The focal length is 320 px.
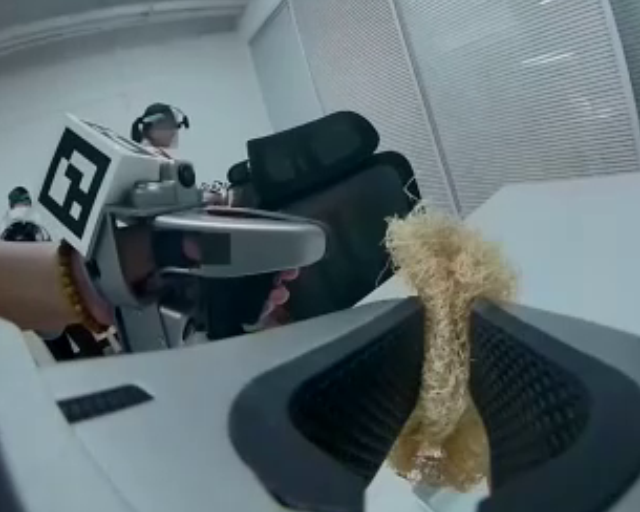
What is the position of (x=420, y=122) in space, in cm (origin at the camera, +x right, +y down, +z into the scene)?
(52.2, -72.2, 159.2)

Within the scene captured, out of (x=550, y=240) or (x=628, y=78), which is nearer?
(x=550, y=240)

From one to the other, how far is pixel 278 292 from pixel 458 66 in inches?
57.84

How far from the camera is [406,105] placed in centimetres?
162.2

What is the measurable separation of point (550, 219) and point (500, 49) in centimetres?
93.7

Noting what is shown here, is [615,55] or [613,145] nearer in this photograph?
[615,55]

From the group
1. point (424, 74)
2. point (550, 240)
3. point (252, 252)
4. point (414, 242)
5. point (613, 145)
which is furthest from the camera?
point (424, 74)

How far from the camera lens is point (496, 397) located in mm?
87

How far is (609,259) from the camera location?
1.222 feet

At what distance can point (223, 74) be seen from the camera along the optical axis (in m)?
3.014

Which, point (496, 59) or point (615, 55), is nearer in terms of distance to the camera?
point (615, 55)

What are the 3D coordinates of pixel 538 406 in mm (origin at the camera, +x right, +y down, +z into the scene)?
(48, 40, 66)

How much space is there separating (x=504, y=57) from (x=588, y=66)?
380 mm

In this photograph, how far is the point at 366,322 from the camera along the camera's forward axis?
10.1 centimetres

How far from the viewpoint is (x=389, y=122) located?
180.3 centimetres

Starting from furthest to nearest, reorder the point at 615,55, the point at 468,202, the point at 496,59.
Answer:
1. the point at 468,202
2. the point at 496,59
3. the point at 615,55

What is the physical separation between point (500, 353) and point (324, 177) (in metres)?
0.728

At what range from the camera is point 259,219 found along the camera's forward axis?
0.689ft

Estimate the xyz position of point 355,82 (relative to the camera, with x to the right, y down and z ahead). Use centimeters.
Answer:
(16.9, -109.5, 187.9)

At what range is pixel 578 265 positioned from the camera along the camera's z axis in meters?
0.411

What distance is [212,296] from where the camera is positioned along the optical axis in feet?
0.737

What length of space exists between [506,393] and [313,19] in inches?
99.07

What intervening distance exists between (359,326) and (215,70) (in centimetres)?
357.7
